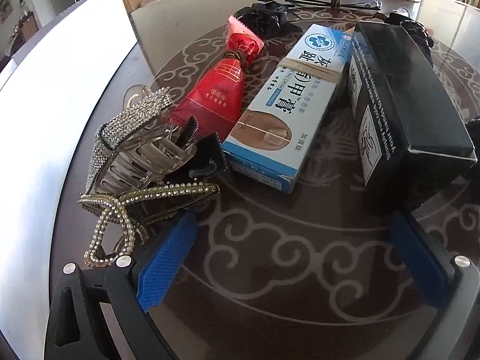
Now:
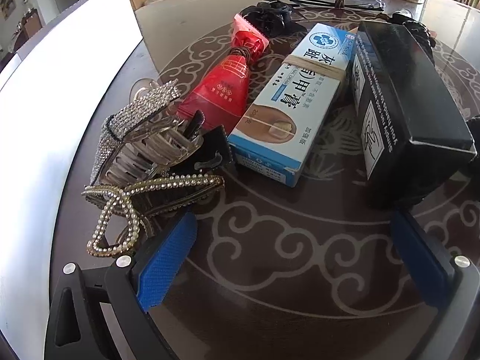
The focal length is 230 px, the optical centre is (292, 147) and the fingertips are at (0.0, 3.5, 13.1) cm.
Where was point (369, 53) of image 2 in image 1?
[365, 54]
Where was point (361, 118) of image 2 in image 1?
[358, 122]
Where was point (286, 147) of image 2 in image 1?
[281, 154]
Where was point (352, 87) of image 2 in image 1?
[348, 90]
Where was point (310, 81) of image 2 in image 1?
[306, 85]
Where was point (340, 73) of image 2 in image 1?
[336, 76]
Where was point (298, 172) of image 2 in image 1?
[293, 179]
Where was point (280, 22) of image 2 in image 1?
[275, 23]
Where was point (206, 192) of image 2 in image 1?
[202, 200]
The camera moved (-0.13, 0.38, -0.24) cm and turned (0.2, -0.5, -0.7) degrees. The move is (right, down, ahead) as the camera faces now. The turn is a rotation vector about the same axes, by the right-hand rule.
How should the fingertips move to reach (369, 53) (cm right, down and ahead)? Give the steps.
Match in image 1: (365, 54)
Lens distortion: too large to triangulate
Depth: about 11.2 cm
Right of the camera: about 4.2 cm
Down from the camera: about -5.1 cm
Offset = (right, down, depth) - fingertips = (4.2, -5.1, 11.2) - (0.0, 3.5, 13.1) = (4.2, -8.6, -1.9) cm
Would the fingertips close on that exact spot? no
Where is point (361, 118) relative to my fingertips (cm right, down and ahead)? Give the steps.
Match in image 1: (358, 122)
Lens distortion: small
Corrected for the turn = (358, 122) rotated by (-0.2, 0.5, 0.7) degrees = (360, 124)
Parallax in y = 124 - 118 = 6 px, too small to triangulate
Depth: about 13.1 cm
Right of the camera: about 4.1 cm
Down from the camera: about -1.7 cm
Offset = (right, down, depth) - fingertips = (4.1, -1.7, 13.1) - (0.0, 3.5, 13.1) = (4.1, -5.2, 0.0) cm
Would the fingertips close on that exact spot? no
